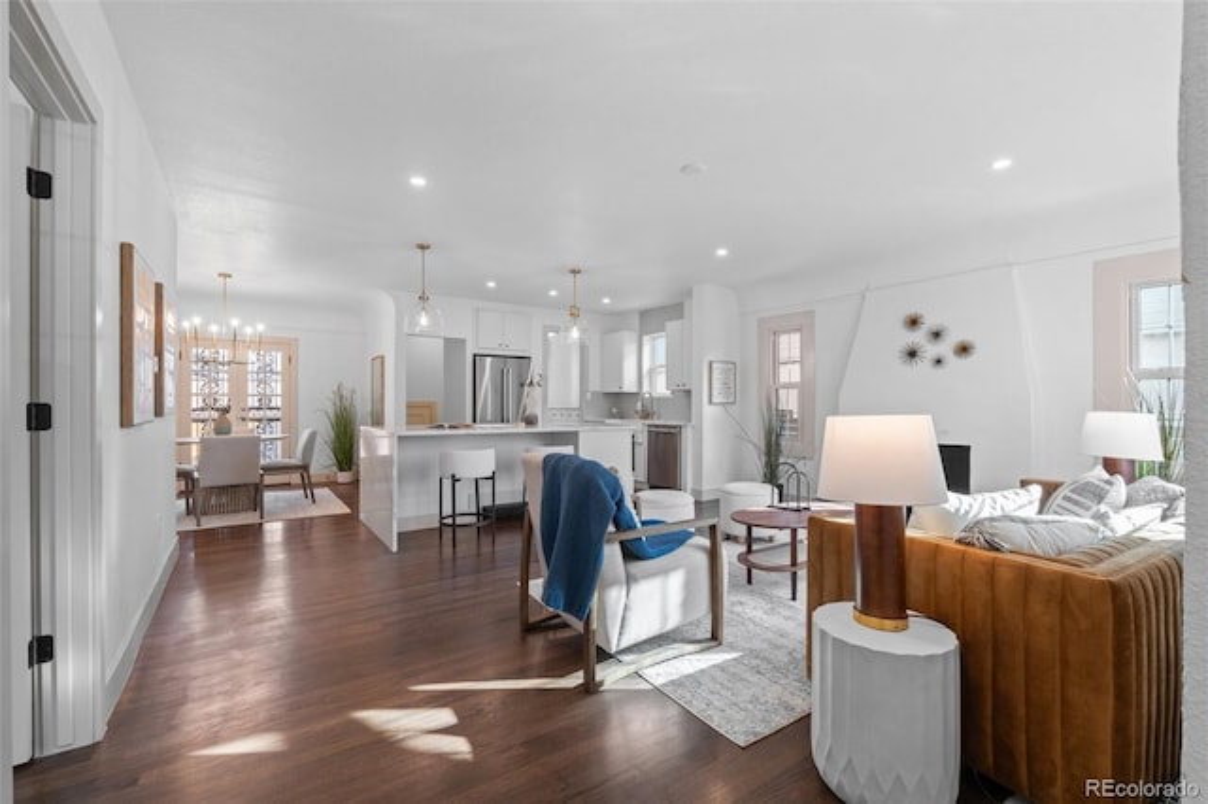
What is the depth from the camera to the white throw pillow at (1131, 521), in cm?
241.7
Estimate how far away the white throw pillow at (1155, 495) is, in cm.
279.6
